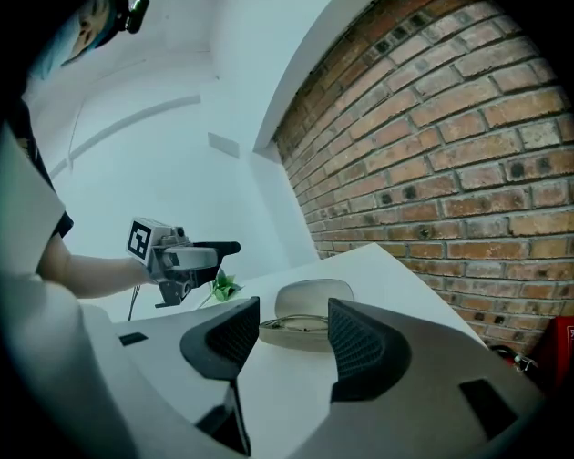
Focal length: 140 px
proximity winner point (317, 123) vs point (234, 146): point (317, 123)
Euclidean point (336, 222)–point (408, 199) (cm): 32.4
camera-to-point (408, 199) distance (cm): 31.0
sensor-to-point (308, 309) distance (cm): 25.3
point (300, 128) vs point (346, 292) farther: point (300, 128)
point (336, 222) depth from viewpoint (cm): 60.8
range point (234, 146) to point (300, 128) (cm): 44.3
